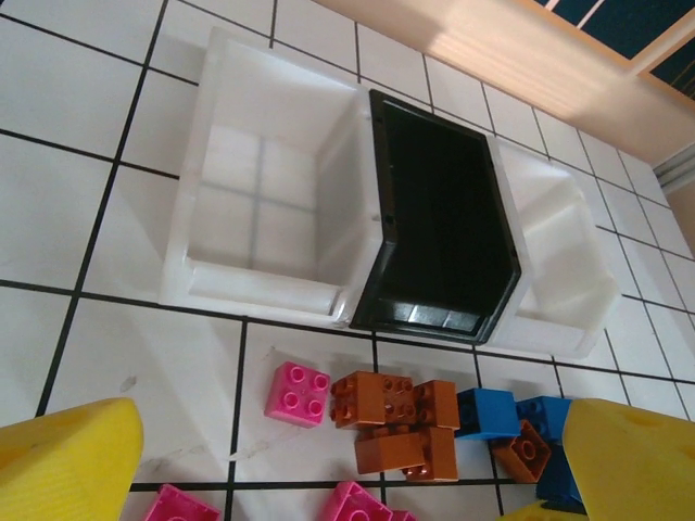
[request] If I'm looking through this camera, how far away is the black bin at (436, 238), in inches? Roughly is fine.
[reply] ~16 inches
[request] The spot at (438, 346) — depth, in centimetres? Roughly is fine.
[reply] ~35 centimetres
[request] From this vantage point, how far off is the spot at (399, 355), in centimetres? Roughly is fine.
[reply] ~33 centimetres
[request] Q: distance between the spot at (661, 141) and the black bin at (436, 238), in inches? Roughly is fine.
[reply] ~23 inches
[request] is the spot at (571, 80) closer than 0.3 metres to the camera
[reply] no
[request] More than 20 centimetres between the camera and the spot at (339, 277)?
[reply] yes
